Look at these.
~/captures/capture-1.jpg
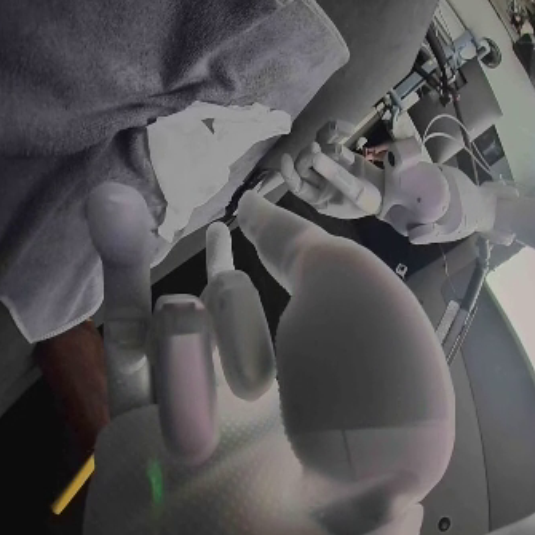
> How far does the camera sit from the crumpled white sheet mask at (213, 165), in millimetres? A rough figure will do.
approximately 210mm
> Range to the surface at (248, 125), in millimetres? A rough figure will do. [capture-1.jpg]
approximately 197mm
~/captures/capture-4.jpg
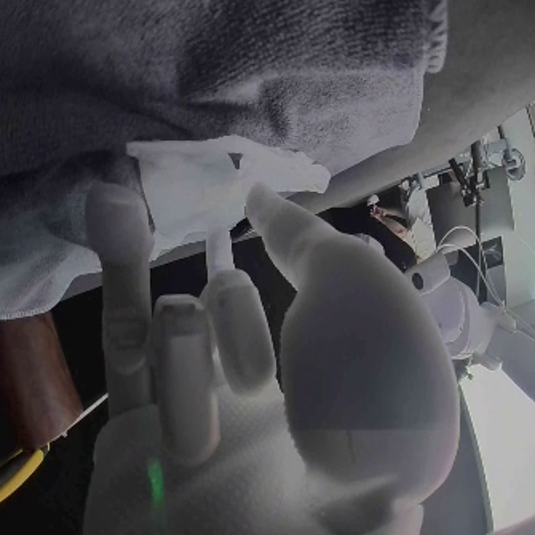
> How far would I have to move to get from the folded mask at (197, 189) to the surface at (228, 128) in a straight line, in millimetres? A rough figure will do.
approximately 63mm
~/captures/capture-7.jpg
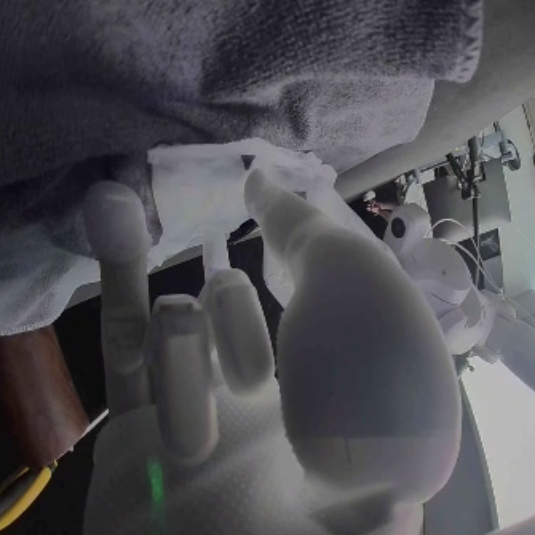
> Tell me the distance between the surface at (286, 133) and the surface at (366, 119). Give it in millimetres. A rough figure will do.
approximately 66mm
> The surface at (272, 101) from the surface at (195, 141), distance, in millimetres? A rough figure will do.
approximately 32mm
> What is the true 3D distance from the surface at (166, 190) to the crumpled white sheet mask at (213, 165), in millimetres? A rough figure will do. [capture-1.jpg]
approximately 56mm
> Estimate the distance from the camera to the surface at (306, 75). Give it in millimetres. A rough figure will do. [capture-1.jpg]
approximately 179mm
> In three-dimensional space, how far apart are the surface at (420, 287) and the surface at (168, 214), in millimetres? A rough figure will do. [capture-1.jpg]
approximately 2562mm
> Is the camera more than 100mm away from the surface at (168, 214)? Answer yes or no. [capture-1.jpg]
yes
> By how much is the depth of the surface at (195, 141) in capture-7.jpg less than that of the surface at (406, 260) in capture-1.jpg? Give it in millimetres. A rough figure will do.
2150mm
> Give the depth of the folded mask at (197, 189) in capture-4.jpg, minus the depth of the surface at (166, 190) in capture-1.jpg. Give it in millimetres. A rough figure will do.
-51mm
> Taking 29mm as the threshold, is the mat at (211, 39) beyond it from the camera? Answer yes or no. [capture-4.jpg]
yes
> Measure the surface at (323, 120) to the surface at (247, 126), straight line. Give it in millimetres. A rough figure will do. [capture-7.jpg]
approximately 43mm
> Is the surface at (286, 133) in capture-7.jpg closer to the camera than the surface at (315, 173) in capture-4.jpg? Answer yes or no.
yes
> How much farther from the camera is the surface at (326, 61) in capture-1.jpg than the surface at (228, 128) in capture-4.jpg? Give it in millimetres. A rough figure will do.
110mm
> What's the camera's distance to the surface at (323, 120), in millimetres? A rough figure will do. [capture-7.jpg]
approximately 89mm
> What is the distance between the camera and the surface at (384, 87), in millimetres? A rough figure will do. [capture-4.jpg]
approximately 82mm
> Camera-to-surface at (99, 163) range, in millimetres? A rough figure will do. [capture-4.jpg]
approximately 62mm
